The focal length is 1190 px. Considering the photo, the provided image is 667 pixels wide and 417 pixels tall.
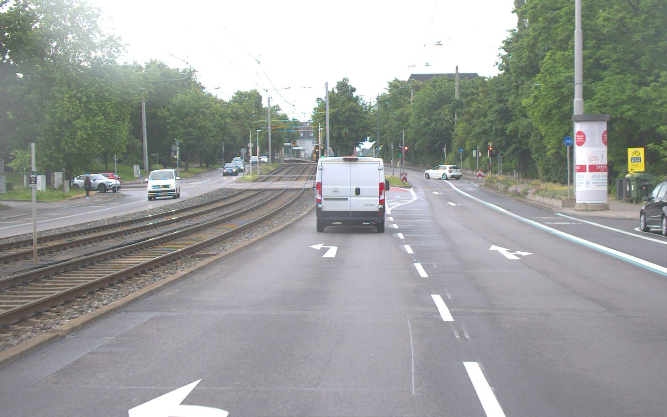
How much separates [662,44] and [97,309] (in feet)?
178

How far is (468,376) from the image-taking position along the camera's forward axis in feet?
31.7

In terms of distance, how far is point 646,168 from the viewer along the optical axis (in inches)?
2397

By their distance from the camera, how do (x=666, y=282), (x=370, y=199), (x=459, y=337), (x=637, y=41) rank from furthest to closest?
(x=637, y=41) > (x=370, y=199) > (x=666, y=282) > (x=459, y=337)

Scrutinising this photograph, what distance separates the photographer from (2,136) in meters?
61.7

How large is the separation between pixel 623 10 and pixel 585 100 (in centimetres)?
513

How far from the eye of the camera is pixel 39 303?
16.0 metres

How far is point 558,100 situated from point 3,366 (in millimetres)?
59289

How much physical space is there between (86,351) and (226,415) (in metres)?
3.37

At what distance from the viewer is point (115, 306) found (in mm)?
14041

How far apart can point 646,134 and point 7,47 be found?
34678 mm

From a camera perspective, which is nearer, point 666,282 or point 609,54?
point 666,282

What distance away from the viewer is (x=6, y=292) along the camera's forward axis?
1721 centimetres

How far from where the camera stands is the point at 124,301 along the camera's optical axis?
14551mm

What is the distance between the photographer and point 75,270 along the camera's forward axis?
21282 millimetres

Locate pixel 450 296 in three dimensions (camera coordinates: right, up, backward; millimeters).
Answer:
(1626, -1252, -16313)

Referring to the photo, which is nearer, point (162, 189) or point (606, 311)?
point (606, 311)

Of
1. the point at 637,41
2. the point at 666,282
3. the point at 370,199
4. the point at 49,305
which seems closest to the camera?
the point at 49,305

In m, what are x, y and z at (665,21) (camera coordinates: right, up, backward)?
(17.89, 9.73, -63.78)

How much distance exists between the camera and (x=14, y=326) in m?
12.7

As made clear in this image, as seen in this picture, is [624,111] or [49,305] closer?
[49,305]

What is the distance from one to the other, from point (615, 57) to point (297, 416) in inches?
2376

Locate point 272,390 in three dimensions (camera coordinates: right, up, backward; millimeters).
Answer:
(-443, -1390, -8929)
